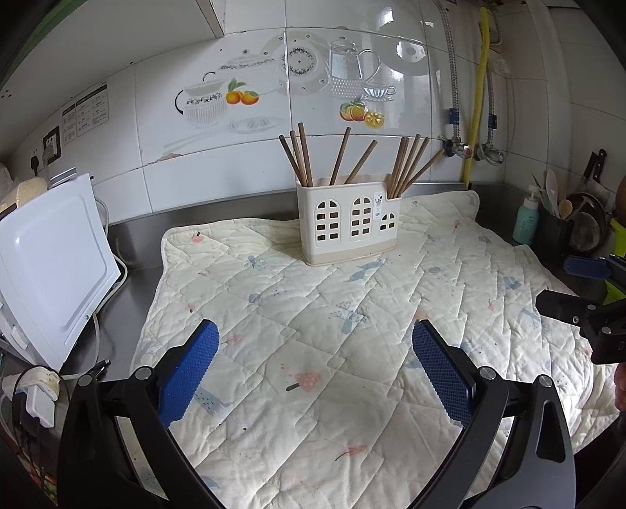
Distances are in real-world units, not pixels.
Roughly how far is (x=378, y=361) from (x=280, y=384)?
11.2cm

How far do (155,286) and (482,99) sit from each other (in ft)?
2.938

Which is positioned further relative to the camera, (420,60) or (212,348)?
(420,60)

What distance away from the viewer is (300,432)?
0.582ft

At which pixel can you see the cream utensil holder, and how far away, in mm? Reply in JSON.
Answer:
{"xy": [349, 224], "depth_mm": 414}

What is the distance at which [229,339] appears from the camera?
11.15 inches

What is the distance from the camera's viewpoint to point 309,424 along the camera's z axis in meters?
0.186

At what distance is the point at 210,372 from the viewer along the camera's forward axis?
0.235 m

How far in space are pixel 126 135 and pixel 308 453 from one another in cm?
61.6

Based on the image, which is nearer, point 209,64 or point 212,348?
point 212,348

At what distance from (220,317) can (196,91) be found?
424 millimetres

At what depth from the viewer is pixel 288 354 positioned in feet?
0.863

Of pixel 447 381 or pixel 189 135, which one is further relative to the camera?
pixel 189 135

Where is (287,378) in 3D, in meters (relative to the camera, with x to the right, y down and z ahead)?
(-0.031, 0.133, 0.233)

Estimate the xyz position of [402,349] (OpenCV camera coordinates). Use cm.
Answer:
(10.2, 11.4, 25.6)

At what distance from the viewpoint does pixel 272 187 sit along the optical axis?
0.483 meters

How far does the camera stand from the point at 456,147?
1.518 ft

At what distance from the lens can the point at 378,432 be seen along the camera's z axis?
0.171 metres

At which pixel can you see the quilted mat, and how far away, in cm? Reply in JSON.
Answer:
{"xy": [352, 333], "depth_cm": 28.9}
